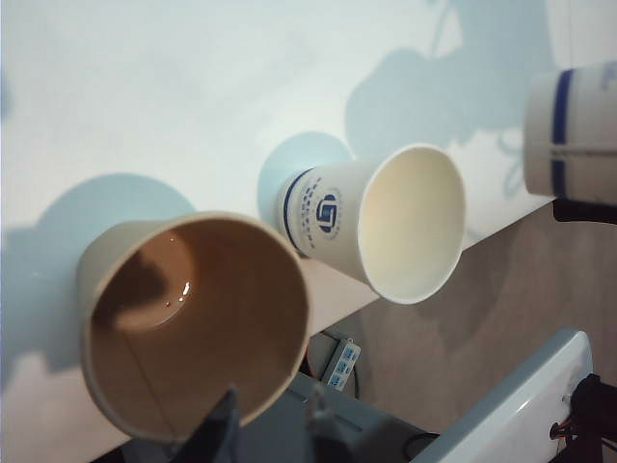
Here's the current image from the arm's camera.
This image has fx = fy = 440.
Q: Are you pointing at the brown cup closely enough that the miss is under 1 inch?
A: nope
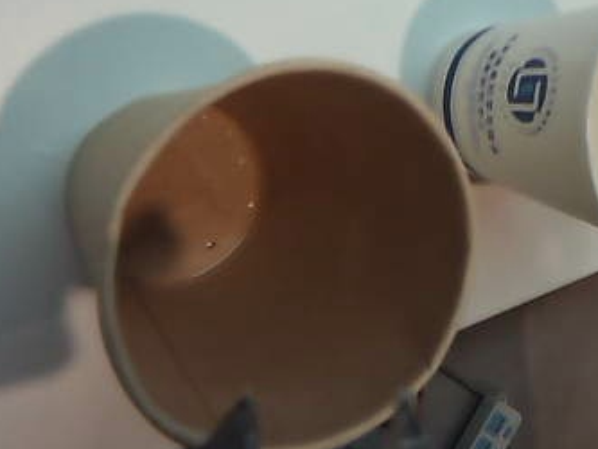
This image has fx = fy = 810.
Q: Are you pointing at the brown cup closely enough that the miss is under 2 inches?
A: nope
